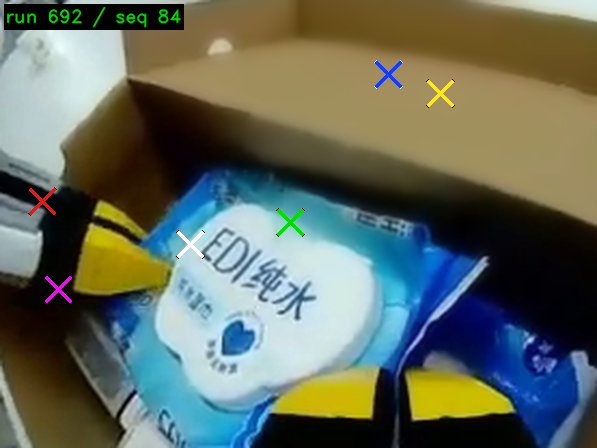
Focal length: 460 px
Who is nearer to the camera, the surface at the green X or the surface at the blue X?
the surface at the green X
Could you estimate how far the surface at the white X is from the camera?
8.1 inches
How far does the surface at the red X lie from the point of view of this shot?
8.1 inches
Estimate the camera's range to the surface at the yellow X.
7.8 inches
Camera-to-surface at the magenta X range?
7.2 inches
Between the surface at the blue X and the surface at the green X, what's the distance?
4.2 inches
